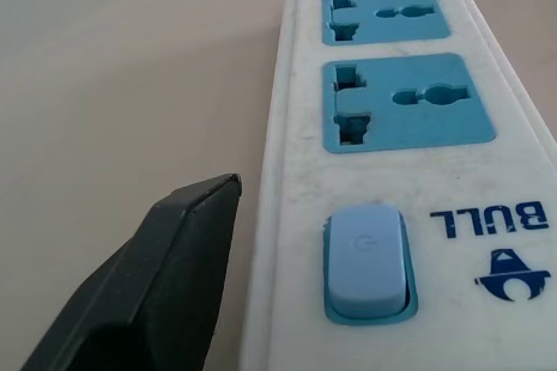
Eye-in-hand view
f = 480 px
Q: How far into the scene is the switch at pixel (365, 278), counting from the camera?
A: approx. 7 centimetres
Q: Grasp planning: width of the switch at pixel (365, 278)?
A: approx. 1 centimetre
